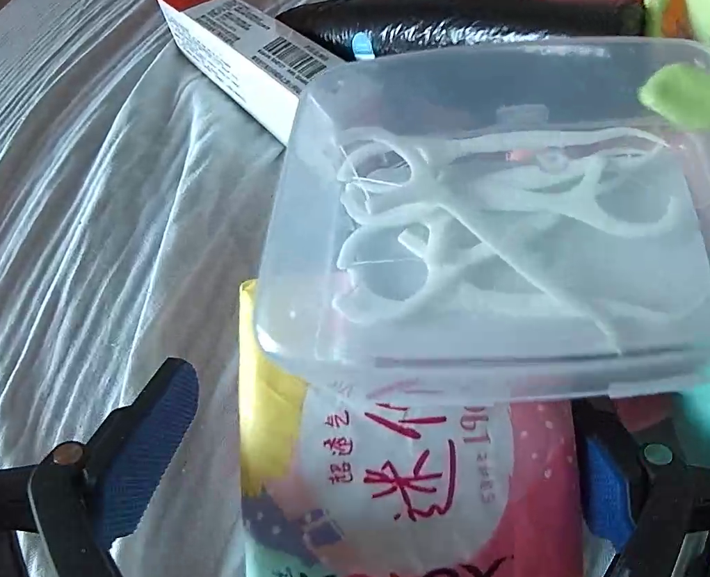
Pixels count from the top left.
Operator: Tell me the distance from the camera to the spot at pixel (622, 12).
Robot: 6.7 cm
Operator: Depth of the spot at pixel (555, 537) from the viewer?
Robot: 7.0 cm
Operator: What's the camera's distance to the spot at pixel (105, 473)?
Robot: 6.8 cm
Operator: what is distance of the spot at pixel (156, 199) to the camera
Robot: 15.1 cm
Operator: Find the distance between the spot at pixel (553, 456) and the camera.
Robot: 7.7 cm
